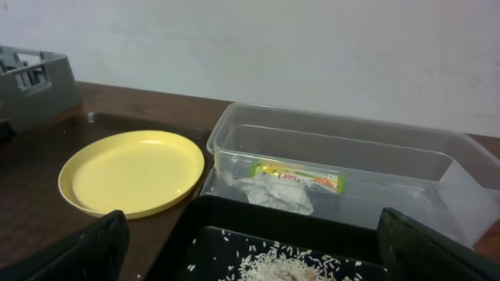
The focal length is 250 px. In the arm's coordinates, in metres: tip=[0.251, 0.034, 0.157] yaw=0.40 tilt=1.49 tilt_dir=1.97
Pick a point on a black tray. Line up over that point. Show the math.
Black tray: pixel (214, 214)
Where the gripper would land: below the image
Gap right in the image ≈ -0.033 m
Gap up in the image ≈ 0.146 m
Image right, in the arm's axes = (cos(yaw), sin(yaw)) = (cos(0.40), sin(0.40)) = (0.921, 0.389)
Image up, in the arm's axes = (-sin(yaw), cos(yaw)) = (-0.389, 0.921)
Move = gap right × image right + gap up × image up = -0.033 × (0.921, 0.389) + 0.146 × (-0.389, 0.921) = (-0.087, 0.122) m
New position = tip + move = (0.251, 0.034) + (-0.087, 0.122) = (0.164, 0.156) m
Distance to move = √((-0.087)² + 0.122²) = 0.150 m
Lined up before the move (within 0.02 m)? 0.150 ≥ 0.02, so no
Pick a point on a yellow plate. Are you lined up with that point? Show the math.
Yellow plate: pixel (133, 174)
Where the gripper would land: below the image
Gap right in the image ≈ -0.158 m
Gap up in the image ≈ 0.224 m
Image right, in the arm's axes = (cos(yaw), sin(yaw)) = (cos(0.40), sin(0.40)) = (0.921, 0.389)
Image up, in the arm's axes = (-sin(yaw), cos(yaw)) = (-0.389, 0.921)
Move = gap right × image right + gap up × image up = -0.158 × (0.921, 0.389) + 0.224 × (-0.389, 0.921) = (-0.233, 0.145) m
New position = tip + move = (0.251, 0.034) + (-0.233, 0.145) = (0.018, 0.179) m
Distance to move = √((-0.233)² + 0.145²) = 0.274 m
Lined up (within 0.02 m)? 0.274 ≥ 0.02, so no
